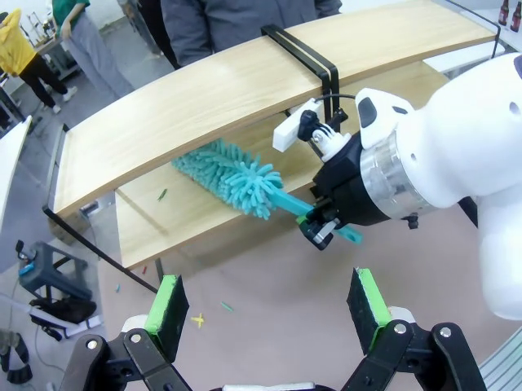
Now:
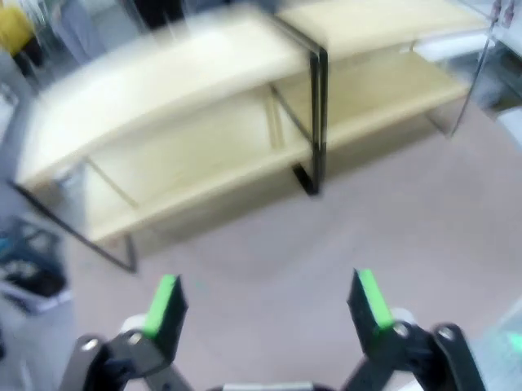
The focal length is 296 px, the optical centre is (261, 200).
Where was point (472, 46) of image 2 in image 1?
[482, 53]
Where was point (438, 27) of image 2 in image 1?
[442, 44]
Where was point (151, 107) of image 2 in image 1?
[177, 141]
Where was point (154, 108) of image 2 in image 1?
[180, 142]
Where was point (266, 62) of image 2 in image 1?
[281, 94]
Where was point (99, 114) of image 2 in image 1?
[128, 148]
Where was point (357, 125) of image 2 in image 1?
hidden
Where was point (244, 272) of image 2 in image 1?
[270, 293]
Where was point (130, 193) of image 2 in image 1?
[159, 221]
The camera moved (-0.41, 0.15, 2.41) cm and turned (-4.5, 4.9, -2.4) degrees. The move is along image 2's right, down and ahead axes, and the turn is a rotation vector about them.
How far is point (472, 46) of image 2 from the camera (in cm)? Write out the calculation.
Same point in image 1: (482, 53)
Lens distortion: too large to triangulate
Depth ≈ 81.4 cm
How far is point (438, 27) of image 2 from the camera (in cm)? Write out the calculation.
Same point in image 1: (442, 44)
Lens distortion: too large to triangulate
Depth ≈ 34.1 cm
